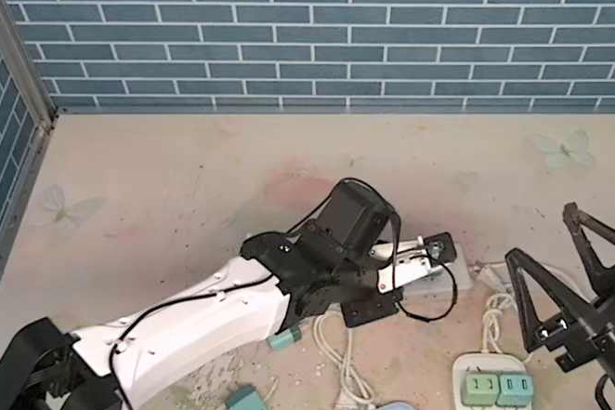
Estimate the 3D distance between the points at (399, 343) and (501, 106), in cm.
53.0
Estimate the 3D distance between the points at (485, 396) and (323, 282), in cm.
33.3
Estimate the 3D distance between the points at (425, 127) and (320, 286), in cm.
65.3
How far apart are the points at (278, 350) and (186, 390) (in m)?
0.13
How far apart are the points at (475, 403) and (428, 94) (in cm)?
58.7
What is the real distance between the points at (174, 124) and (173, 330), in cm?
77.3
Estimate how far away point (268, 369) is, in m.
0.93
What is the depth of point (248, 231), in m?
1.07
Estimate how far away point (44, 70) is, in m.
1.21
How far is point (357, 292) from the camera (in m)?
0.72
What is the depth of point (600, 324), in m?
0.50
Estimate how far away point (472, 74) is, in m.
1.21
